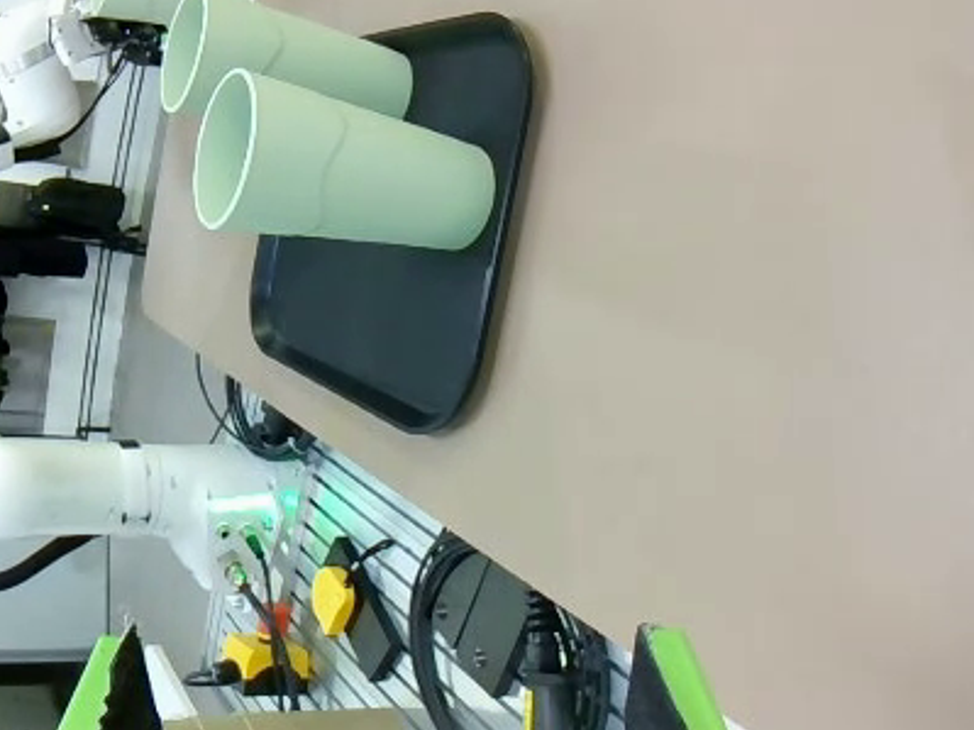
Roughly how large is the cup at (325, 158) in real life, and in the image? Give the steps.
Real span ≈ 17.1 cm
Edges: (198, 146), (492, 175)
Span in pixels = √((492 − 198)² + (175 − 146)²) = 295 px
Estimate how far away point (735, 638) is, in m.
0.349
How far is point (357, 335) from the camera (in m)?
0.642
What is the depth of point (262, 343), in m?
0.751
